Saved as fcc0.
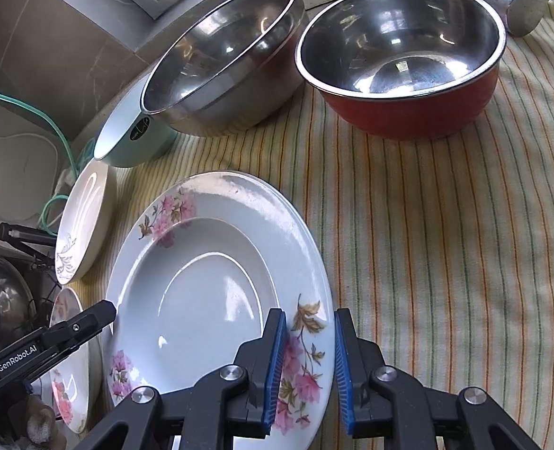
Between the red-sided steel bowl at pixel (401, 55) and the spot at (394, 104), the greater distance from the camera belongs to the red-sided steel bowl at pixel (401, 55).
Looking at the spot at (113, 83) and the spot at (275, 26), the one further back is the spot at (113, 83).
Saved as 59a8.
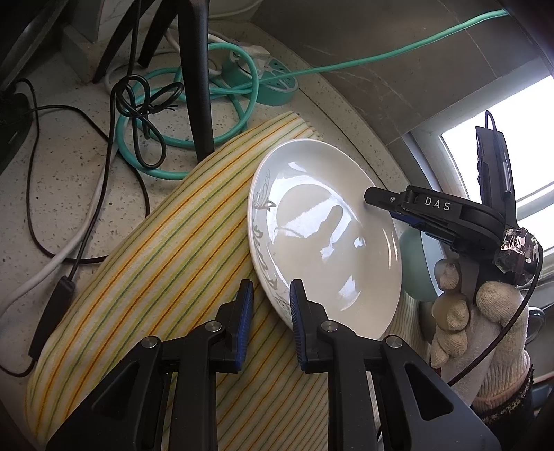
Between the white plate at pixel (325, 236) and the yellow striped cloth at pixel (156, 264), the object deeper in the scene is the white plate.
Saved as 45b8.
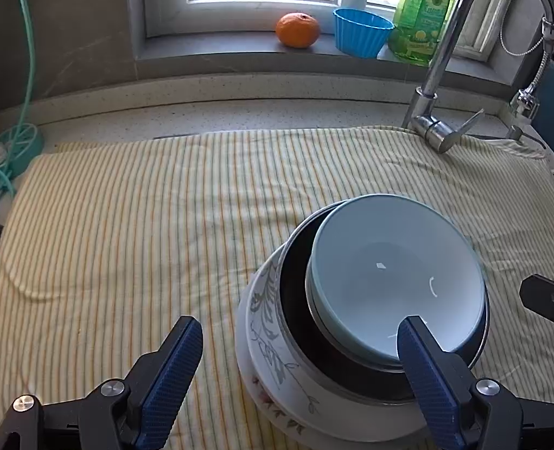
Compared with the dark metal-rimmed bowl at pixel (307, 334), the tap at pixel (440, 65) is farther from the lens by 8.6 in.
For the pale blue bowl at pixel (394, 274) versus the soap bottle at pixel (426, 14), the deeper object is the soap bottle.
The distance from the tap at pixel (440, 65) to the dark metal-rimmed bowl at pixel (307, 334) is 16.3 in.
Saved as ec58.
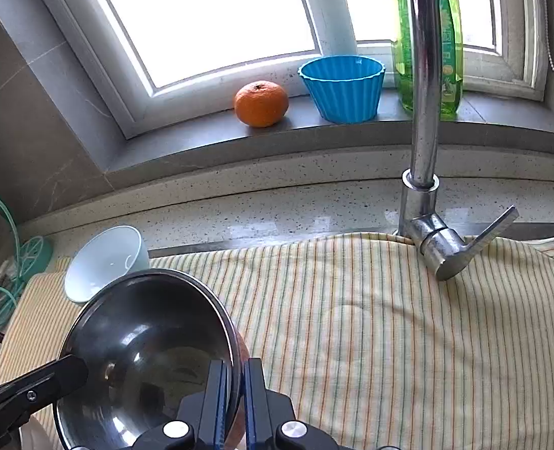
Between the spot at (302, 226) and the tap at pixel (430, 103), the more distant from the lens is the spot at (302, 226).
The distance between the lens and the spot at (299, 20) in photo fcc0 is 6.1 in.
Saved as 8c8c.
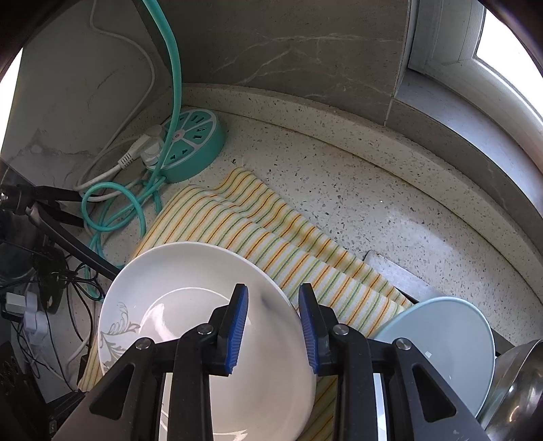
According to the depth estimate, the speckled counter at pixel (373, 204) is 7.7 in from the camera.
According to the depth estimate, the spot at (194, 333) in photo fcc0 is 7.0 in from the camera.
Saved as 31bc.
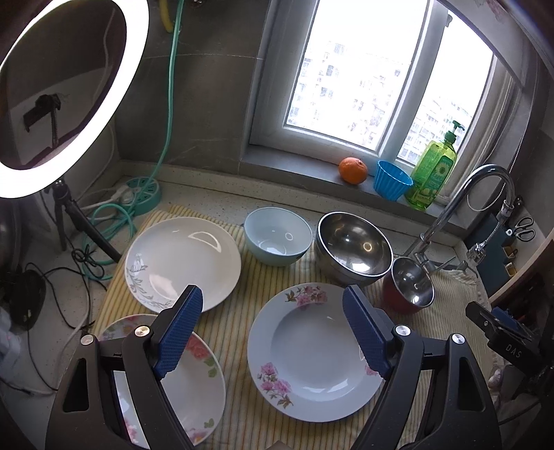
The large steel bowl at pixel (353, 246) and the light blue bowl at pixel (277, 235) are 5.6 in apart.
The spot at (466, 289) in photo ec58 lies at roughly 10.0 in from the camera.
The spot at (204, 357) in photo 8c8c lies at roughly 2.6 in from the camera.
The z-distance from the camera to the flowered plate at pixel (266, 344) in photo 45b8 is 9.0 in.
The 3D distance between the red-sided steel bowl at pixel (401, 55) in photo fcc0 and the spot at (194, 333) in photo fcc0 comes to 9.0 in.
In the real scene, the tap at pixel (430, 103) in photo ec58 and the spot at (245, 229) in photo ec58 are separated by 11.1 in, point to point.
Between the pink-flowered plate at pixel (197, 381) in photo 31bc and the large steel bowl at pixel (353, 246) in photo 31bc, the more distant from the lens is the large steel bowl.
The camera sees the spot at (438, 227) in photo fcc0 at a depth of 5.2 in.
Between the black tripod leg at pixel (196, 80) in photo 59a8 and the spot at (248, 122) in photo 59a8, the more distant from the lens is the spot at (248, 122) in photo 59a8.
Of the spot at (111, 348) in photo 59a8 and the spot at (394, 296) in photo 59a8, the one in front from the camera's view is the spot at (111, 348) in photo 59a8.
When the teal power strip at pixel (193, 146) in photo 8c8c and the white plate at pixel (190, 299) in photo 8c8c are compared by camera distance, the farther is the teal power strip.
